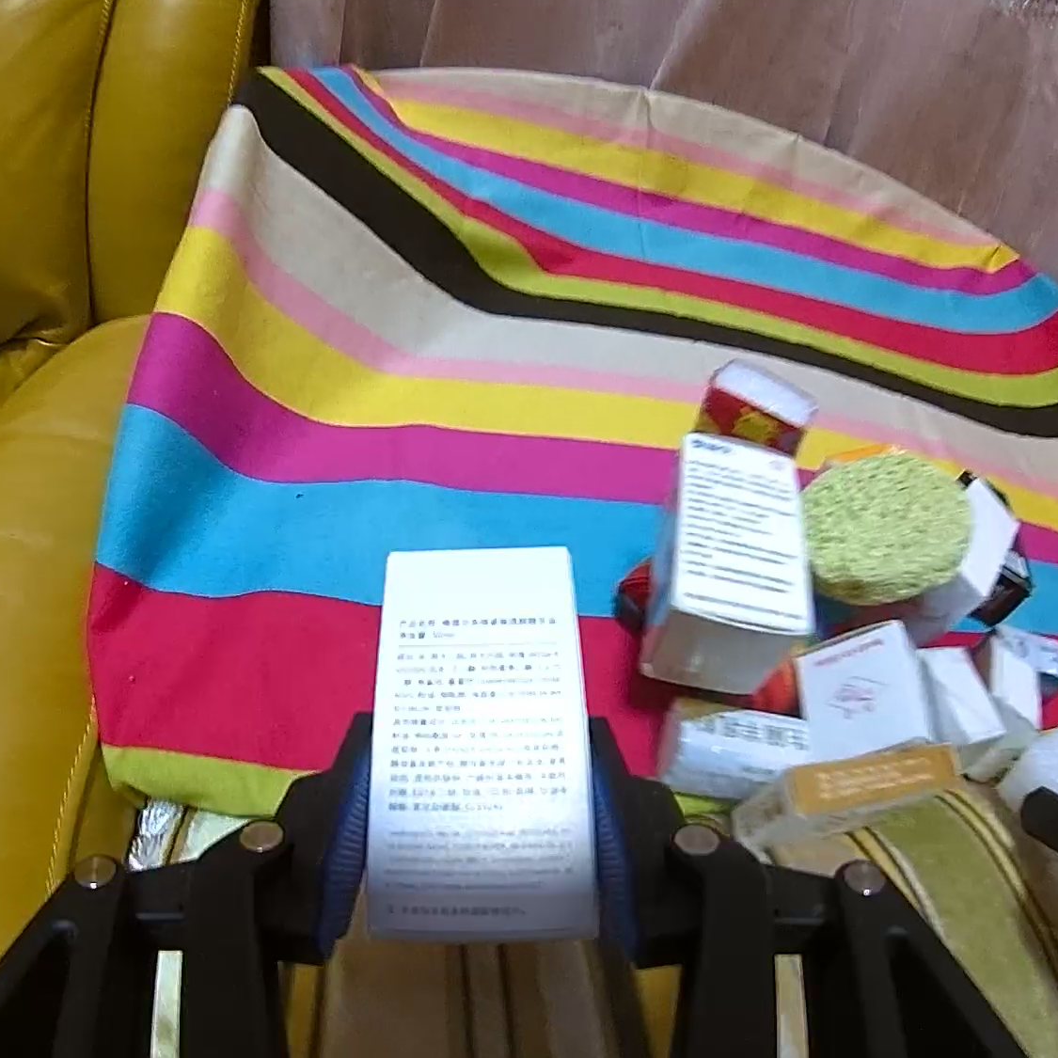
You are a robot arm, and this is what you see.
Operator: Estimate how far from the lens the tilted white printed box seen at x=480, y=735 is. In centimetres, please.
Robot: 10.7 cm
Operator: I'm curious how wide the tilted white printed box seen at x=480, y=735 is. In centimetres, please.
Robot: 4.1 cm
